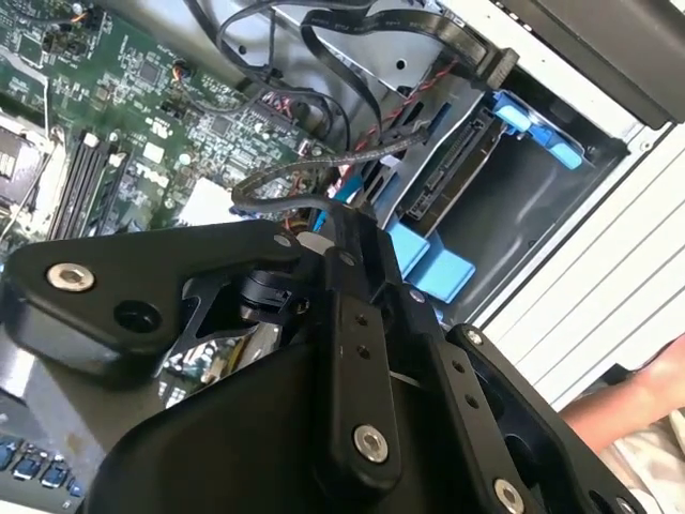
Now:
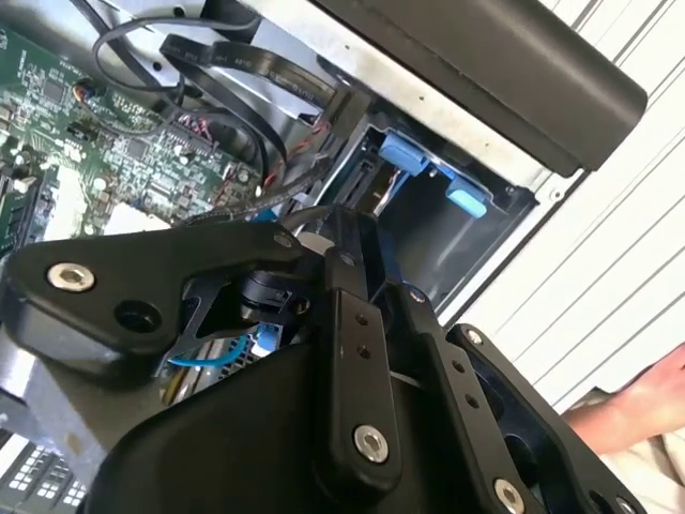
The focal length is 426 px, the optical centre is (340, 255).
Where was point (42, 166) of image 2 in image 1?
[131, 143]
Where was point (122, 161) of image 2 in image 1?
[205, 137]
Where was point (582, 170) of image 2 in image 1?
[670, 123]
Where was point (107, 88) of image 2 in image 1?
[198, 70]
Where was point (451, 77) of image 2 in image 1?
[569, 43]
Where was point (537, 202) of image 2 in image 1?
[629, 152]
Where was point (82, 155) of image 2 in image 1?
[169, 132]
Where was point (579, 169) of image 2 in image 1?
[667, 122]
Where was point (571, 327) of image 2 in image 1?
[607, 297]
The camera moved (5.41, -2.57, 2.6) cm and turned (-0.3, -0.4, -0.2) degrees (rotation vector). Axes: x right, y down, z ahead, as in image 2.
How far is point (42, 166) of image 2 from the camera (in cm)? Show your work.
In image 1: (131, 143)
Lens distortion: small
With the camera's turn undone = (131, 143) rotated by (0.3, 0.4, 0.2) degrees = (135, 140)
Shift in x = 135 - 42 = 93 px
Pixels from centre = 135 - 340 = -205 px
Depth = (focal length * move right - pixels from centre * move ahead) / shift = (426 * 5.41 - (-205) * 2.6) / 93 = (2304.66 - (-533)) / 93 = 2837.66 / 93 = 30.5 cm
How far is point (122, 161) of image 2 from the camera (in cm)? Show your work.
In image 1: (205, 137)
Lens distortion: small
With the camera's turn undone = (205, 137) rotated by (0.3, 0.4, 0.2) degrees = (208, 134)
Shift in x = 208 - 122 = 86 px
Pixels from centre = 208 - 340 = -132 px
Depth = (focal length * move right - pixels from centre * move ahead) / shift = (426 * 5.41 - (-132) * 2.6) / 86 = (2304.66 - (-343.2)) / 86 = 2647.86 / 86 = 30.8 cm
